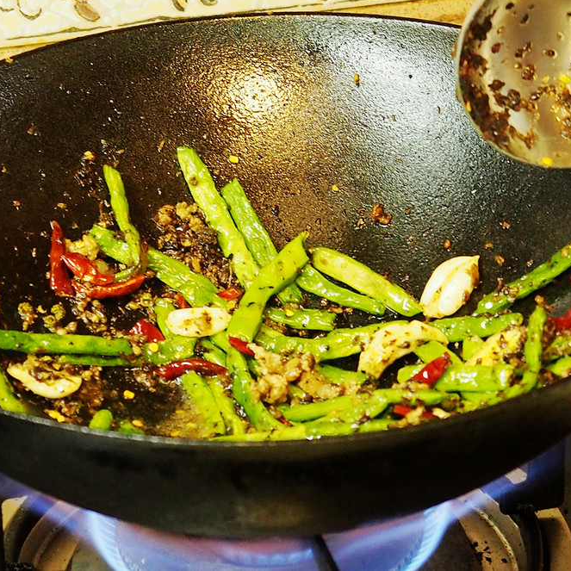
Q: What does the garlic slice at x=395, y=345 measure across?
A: 0.5 in
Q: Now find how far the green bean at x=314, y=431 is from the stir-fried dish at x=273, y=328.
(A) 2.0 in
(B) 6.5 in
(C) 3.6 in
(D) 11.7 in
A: (C)
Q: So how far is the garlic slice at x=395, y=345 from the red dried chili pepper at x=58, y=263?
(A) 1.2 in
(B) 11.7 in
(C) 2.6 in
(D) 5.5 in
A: (D)
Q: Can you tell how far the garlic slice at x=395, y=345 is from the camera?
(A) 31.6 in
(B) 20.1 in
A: (B)
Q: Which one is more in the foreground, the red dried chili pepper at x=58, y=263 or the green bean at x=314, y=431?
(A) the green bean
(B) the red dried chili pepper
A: (A)
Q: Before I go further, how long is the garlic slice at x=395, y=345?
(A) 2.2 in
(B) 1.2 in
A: (B)
